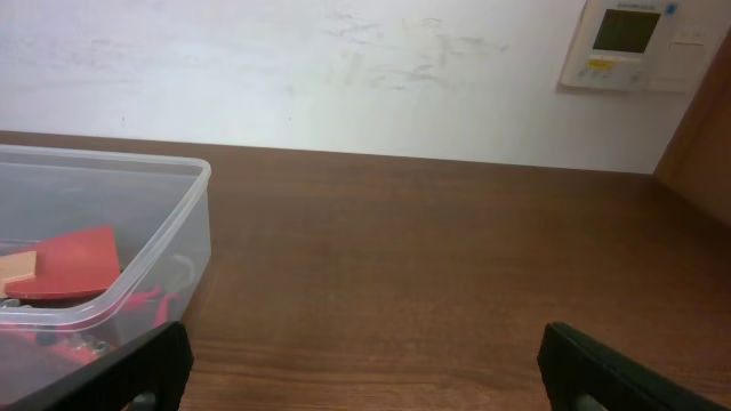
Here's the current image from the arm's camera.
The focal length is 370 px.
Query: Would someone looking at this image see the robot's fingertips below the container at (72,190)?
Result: Yes.
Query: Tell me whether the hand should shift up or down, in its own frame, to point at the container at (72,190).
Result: It's down in the gripper's frame.
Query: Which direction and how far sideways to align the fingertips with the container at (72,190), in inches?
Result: Estimate: 10.6in left.
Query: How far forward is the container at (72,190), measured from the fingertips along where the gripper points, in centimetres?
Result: 23.9cm more.
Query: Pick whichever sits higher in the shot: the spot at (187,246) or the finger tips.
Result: In the shot, the spot at (187,246) appears higher than the finger tips.
